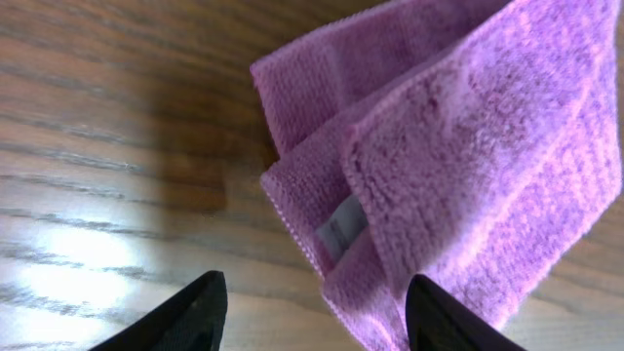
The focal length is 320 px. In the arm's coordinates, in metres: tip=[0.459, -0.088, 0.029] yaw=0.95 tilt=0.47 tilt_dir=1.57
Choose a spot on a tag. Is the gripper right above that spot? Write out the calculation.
Tag: pixel (336, 243)
Going straight down, the gripper lands at: (278, 243)
Error right in the image ~ 0.014 m
Error up in the image ~ 0.008 m
Image right, in the arm's axes = (cos(yaw), sin(yaw)) = (cos(0.95), sin(0.95)) = (0.582, 0.813)
Image up, in the arm's axes = (-sin(yaw), cos(yaw)) = (-0.813, 0.582)
Move = error right * image right + error up * image up = 0.014 * (0.582, 0.813) + 0.008 * (-0.813, 0.582) = (0.002, 0.016) m
New position = tip + move = (0.459, -0.088) + (0.002, 0.016) = (0.461, -0.072) m
Length of the move = sqrt(0.002**2 + 0.016**2) = 0.016 m
Lined up (within 0.02 m)? 0.016 < 0.02, so yes
